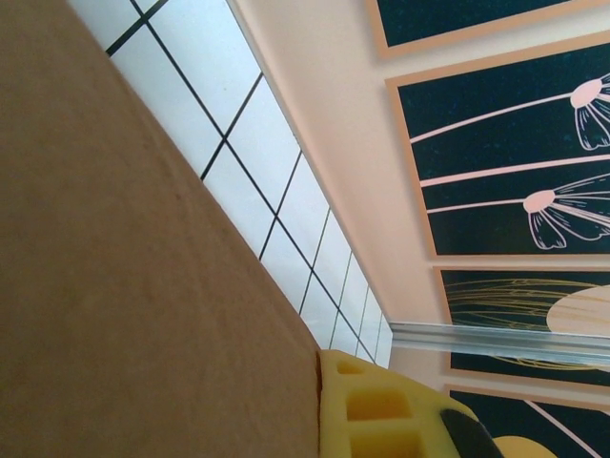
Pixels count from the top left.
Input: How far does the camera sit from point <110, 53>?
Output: 8.6 inches
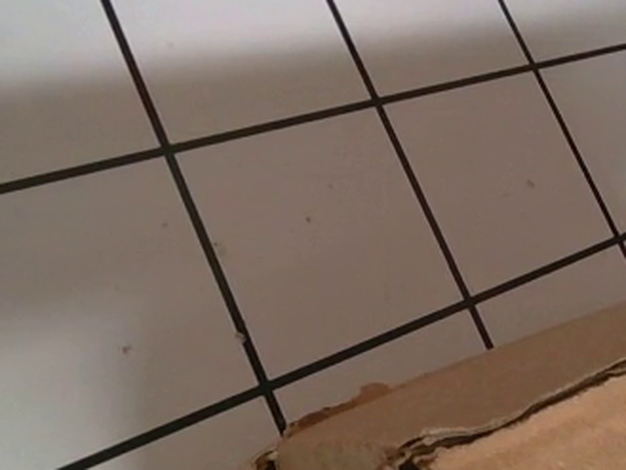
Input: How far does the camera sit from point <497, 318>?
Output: 12.8 inches
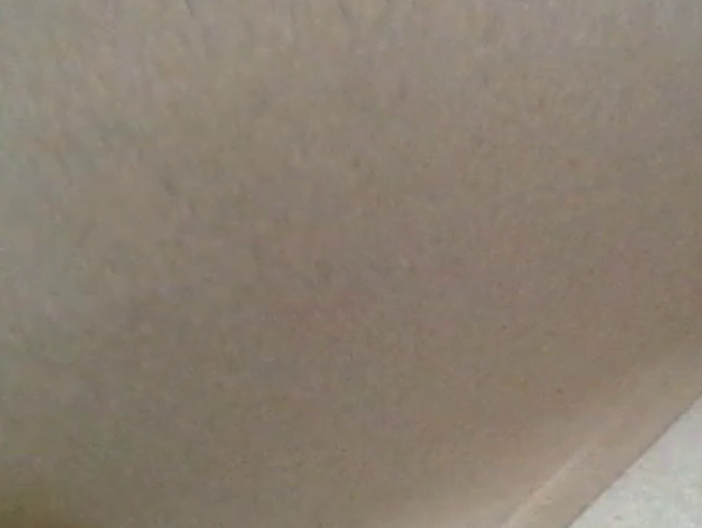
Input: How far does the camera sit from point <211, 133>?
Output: 3.0 inches
